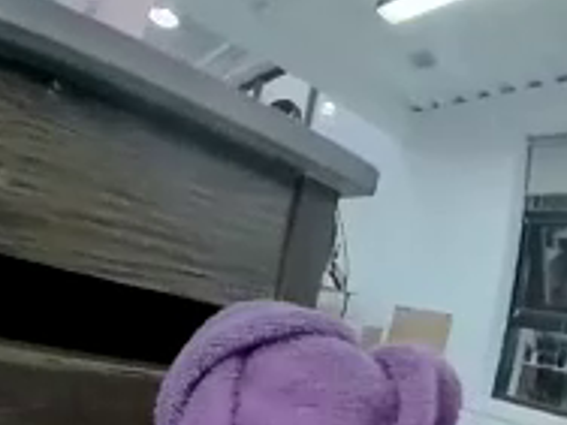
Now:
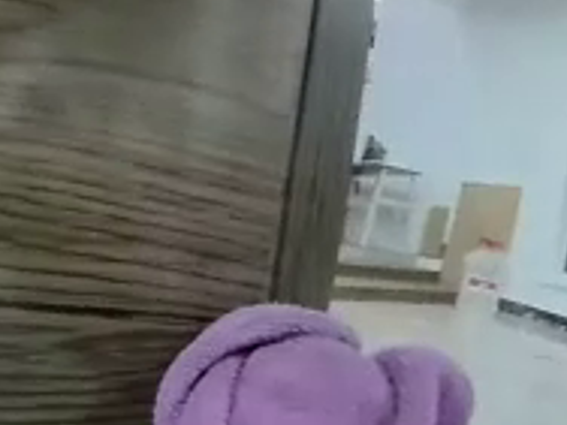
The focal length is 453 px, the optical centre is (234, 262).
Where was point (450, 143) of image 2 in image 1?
[388, 266]
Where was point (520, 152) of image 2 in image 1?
[452, 280]
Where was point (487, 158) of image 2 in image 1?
[420, 284]
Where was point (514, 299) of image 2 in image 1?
hidden
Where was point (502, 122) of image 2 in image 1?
[436, 251]
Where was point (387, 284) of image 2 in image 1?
hidden
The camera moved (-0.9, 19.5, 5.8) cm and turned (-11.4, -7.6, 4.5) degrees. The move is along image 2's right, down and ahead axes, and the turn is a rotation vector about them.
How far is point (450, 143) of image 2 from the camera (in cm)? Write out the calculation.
In image 1: (388, 266)
Lens distortion: too large to triangulate
Estimated depth: about 389.9 cm
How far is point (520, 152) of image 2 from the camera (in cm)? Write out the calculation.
In image 1: (452, 280)
Lens distortion: too large to triangulate
Estimated depth: about 334.9 cm
